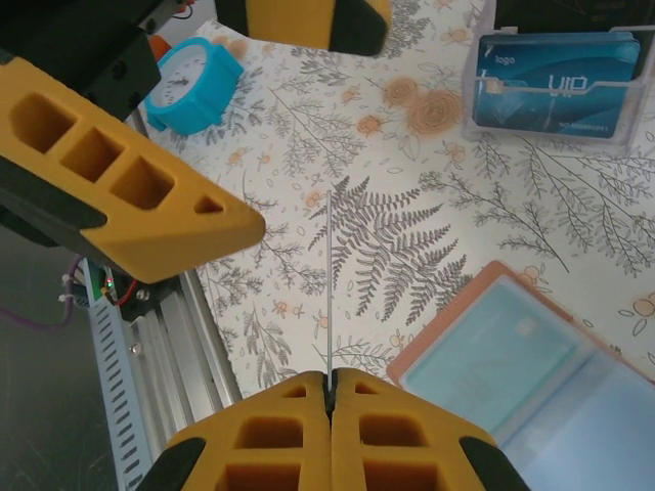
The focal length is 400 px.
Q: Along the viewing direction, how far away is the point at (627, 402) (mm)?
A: 201 millimetres
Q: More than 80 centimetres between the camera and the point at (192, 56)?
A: Nope
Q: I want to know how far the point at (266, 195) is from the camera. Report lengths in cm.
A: 37.8 centimetres
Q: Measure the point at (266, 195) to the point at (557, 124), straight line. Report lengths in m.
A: 0.240 metres
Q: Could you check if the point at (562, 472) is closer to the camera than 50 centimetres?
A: Yep
